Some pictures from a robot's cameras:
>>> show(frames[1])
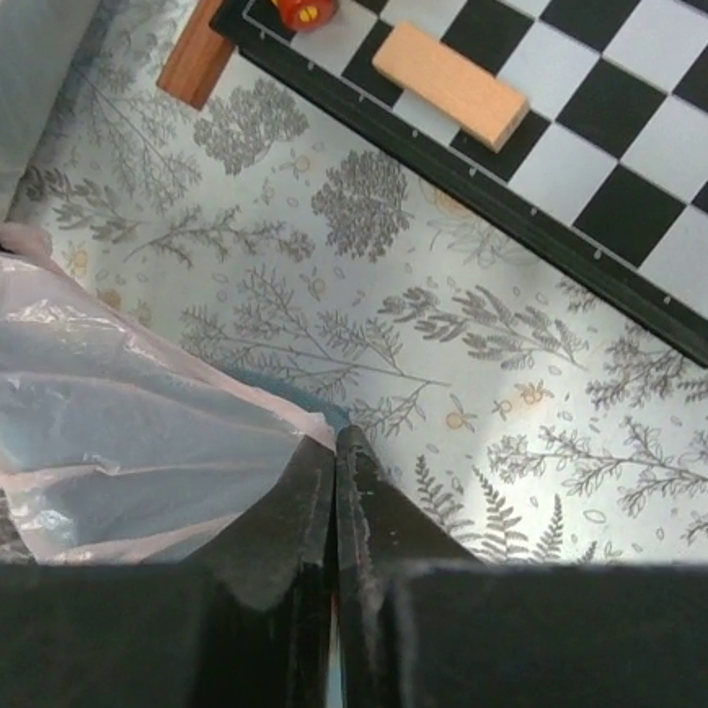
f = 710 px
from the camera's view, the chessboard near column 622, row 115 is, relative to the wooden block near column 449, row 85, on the right.
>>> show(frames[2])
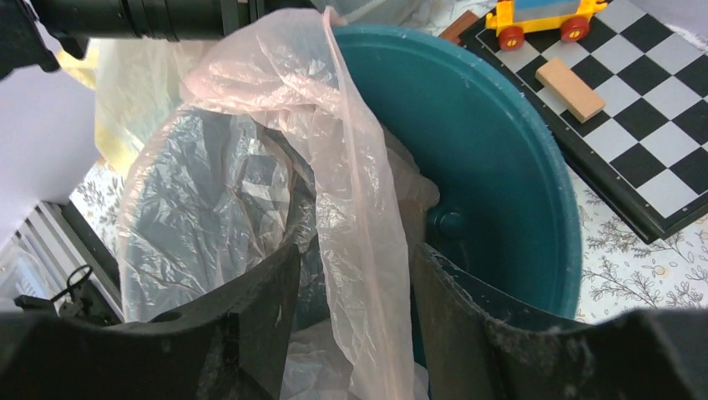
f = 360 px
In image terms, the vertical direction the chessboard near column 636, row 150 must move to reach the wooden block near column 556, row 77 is up.
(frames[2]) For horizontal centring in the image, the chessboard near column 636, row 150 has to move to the left.
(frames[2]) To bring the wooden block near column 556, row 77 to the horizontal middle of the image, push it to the left.
